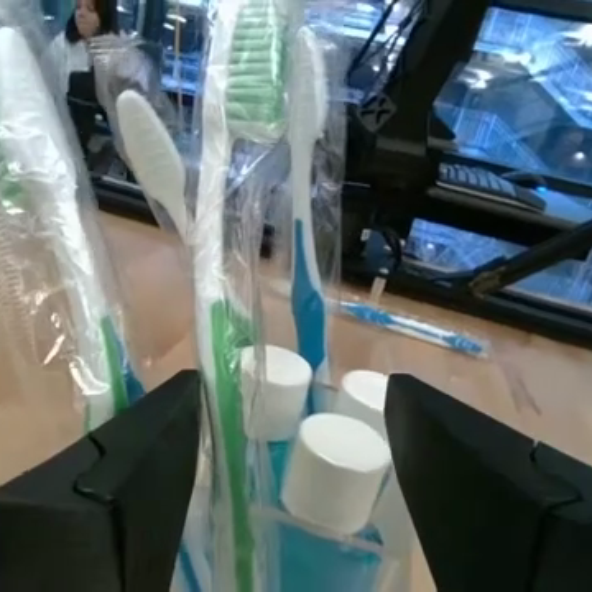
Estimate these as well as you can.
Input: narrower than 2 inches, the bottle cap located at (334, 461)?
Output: Yes.
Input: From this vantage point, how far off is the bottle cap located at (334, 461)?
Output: Approximately 0.123 meters.
